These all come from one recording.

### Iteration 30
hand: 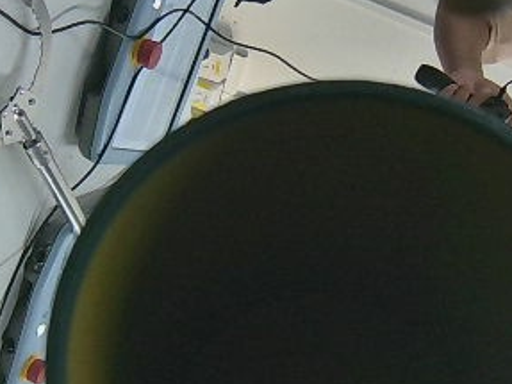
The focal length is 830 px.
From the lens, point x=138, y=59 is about eighty-four centimetres away.
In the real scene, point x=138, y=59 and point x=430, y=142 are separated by seventy-four centimetres, point to point.

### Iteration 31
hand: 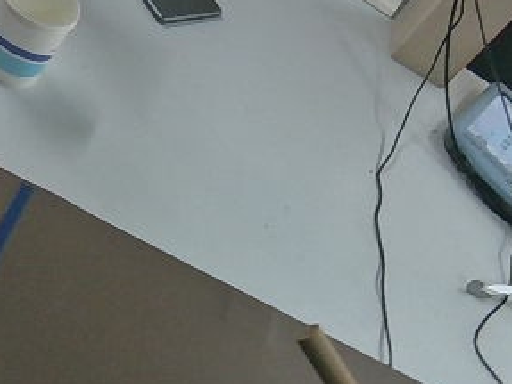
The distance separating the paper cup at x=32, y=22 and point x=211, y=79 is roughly twenty-seven centimetres.
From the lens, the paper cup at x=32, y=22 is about seventy-three centimetres away.
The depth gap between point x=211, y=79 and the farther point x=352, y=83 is fifteen centimetres.
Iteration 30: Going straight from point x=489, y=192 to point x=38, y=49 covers sixty-seven centimetres.
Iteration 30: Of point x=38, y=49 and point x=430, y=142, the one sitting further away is point x=38, y=49.
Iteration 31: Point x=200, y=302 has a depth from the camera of sixty-two centimetres.
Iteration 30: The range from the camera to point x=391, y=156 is thirteen centimetres.
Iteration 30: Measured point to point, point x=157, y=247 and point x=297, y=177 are three centimetres apart.
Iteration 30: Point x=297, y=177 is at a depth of fourteen centimetres.
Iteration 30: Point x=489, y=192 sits thirteen centimetres from the camera.
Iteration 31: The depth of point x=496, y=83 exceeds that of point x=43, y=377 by seventy-three centimetres.
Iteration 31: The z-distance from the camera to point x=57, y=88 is eighty-two centimetres.
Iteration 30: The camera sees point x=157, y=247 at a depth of thirteen centimetres.
